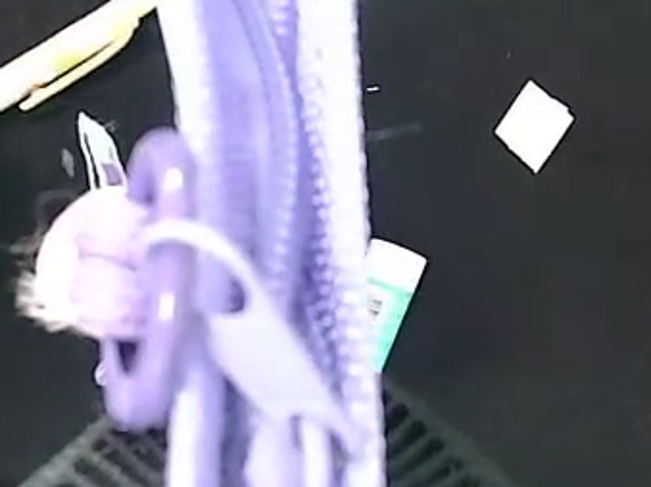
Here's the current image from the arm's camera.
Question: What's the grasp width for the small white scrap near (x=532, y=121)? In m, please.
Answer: 0.022 metres

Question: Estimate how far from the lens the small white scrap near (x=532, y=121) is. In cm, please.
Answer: 31.1 centimetres

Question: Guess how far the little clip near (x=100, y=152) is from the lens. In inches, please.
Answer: 11.4 inches

